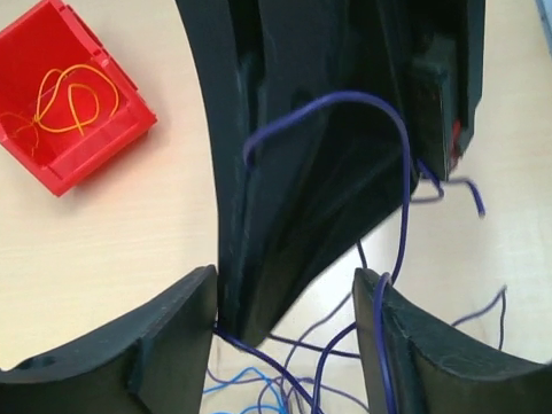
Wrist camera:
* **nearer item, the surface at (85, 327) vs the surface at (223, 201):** the surface at (223, 201)
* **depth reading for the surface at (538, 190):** 13.1 in
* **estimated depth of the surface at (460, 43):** 4.5 in
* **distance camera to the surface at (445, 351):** 3.0 in
